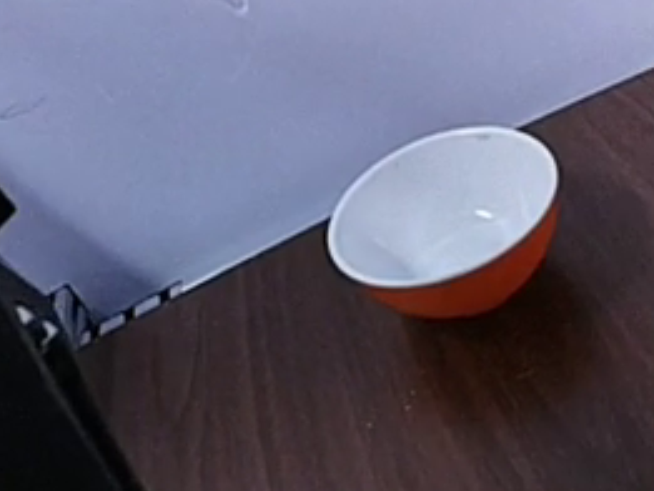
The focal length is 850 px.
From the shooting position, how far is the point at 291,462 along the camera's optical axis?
1.315 feet

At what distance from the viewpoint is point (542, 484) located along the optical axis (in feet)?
1.085

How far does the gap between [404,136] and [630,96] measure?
0.162 m

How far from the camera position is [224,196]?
0.600 m

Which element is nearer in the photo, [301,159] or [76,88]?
[76,88]

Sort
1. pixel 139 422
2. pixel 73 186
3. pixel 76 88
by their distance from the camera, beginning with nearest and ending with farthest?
pixel 139 422, pixel 76 88, pixel 73 186

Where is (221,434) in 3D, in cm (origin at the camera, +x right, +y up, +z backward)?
(-5.6, -9.9, -43.7)

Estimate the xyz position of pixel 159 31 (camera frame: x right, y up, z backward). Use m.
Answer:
(-0.108, 0.139, -0.531)

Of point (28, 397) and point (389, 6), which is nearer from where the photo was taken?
point (28, 397)

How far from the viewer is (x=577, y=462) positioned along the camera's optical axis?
332 millimetres

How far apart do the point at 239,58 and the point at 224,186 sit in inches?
3.71

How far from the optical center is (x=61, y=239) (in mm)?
593

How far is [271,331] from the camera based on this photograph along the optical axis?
482 mm

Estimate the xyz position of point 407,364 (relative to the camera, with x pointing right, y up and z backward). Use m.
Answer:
(0.040, -0.059, -0.417)

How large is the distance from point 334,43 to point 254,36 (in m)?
0.053

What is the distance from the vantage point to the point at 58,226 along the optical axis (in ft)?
1.933

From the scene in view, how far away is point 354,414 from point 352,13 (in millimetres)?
273

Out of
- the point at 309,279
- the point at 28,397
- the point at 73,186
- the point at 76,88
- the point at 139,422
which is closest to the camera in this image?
the point at 28,397

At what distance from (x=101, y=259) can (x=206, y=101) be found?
14.2 centimetres

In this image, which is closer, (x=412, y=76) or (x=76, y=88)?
(x=76, y=88)

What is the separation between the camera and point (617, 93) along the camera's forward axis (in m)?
0.520

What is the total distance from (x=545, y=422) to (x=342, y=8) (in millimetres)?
310

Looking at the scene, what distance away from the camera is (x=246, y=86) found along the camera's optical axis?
561 mm
